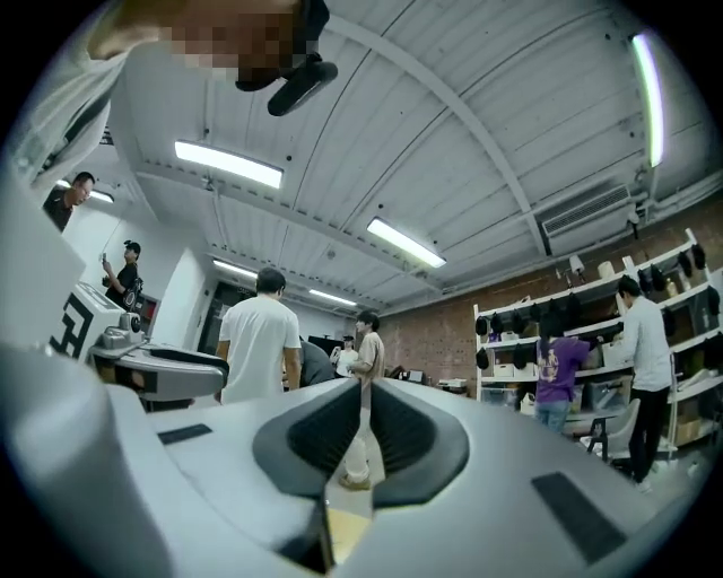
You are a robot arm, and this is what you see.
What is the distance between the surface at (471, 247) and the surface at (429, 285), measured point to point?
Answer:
My estimate is 109 cm.
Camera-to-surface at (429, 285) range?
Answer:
324 cm or so.
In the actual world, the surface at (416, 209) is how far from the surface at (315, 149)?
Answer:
approx 132 cm
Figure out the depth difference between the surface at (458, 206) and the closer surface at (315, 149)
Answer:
Roughly 41 cm farther from the camera.
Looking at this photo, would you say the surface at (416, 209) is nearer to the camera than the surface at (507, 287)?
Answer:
Yes
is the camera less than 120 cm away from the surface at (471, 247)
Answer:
No
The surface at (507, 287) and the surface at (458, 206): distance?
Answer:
167 cm or so.
